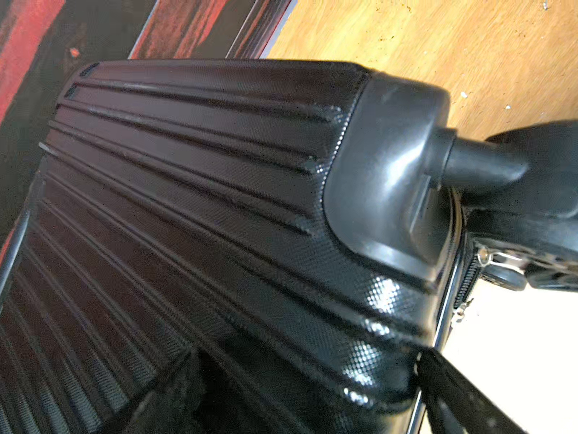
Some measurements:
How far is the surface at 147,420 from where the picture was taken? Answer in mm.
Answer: 69 millimetres, roughly.
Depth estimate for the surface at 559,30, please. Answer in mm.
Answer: It's about 229 millimetres away.
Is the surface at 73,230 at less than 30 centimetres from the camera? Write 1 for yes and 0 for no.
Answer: 1
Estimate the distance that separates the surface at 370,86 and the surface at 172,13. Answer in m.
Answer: 0.359 metres or so.
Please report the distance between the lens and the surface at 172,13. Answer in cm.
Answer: Roughly 31.6 centimetres from the viewpoint.
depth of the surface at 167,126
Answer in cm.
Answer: About 12.9 centimetres from the camera.
